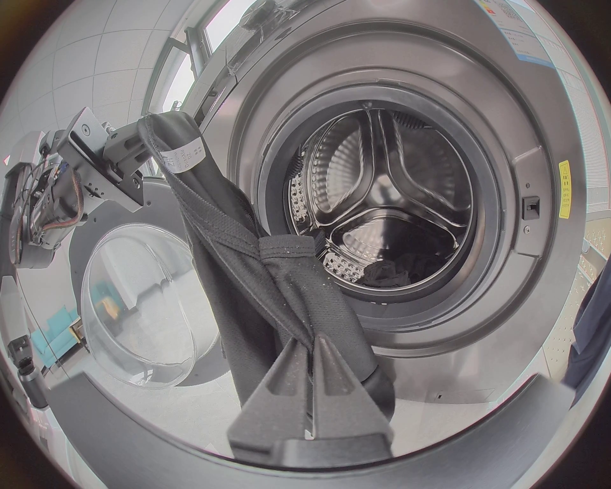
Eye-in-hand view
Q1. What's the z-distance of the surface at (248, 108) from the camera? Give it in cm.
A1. Around 18.4 cm.

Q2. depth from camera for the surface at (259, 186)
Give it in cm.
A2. Approximately 23.4 cm.

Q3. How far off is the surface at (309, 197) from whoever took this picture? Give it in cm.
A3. The surface at (309, 197) sits about 54.3 cm away.

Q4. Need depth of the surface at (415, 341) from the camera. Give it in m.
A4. Roughly 0.203 m from the viewpoint.

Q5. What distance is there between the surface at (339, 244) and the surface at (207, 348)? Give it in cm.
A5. approx 46.8 cm

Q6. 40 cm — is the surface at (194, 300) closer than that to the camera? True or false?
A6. true

